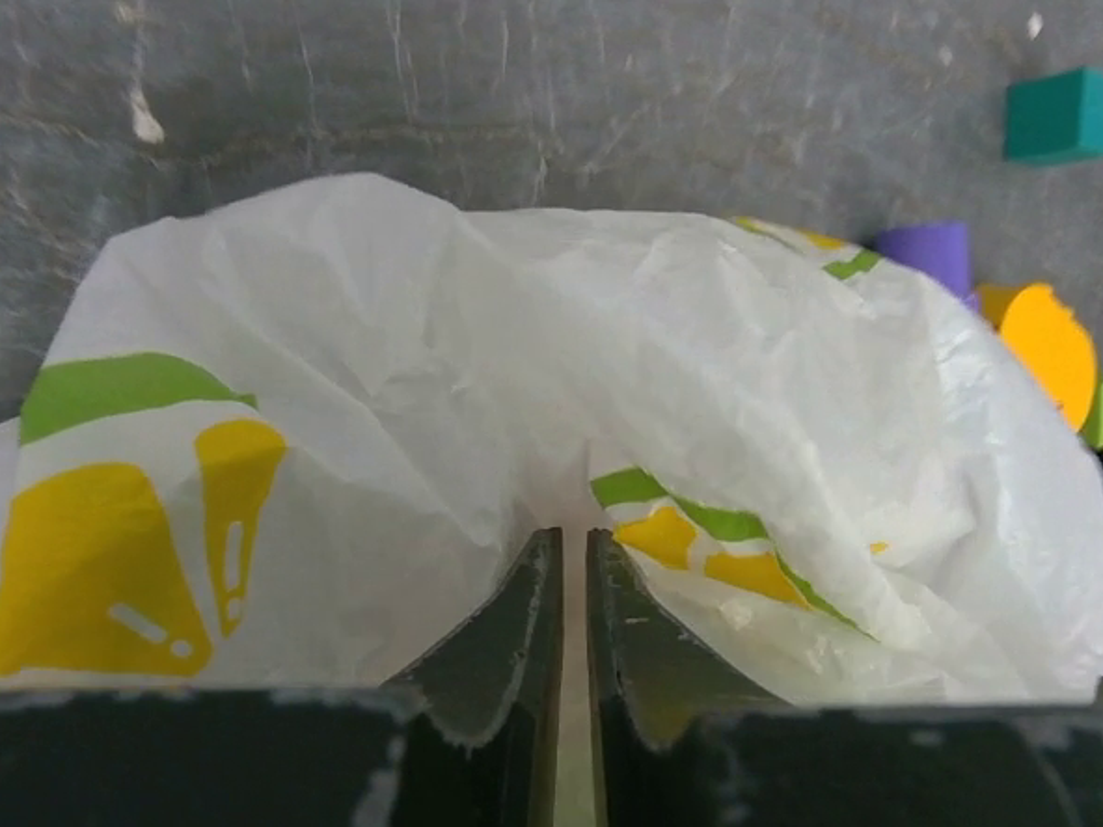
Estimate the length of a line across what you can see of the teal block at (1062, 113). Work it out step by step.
Physical span ≈ 2.8 cm
Opposite edges: (1062, 73), (1062, 162)
Span in the image = 162 − 73 = 89 px
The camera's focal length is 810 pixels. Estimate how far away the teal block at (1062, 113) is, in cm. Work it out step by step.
Distance = focal length × physical span / span in the image = 810 × 2.8 / 89 = 25.5 cm
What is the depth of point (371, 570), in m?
0.14
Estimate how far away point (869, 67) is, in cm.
23.5
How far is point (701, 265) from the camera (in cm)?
13.1
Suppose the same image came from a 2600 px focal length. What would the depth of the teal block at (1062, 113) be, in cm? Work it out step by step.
Distance = focal length × physical span / span in the image = 2600 × 2.8 / 89 = 81.8 cm
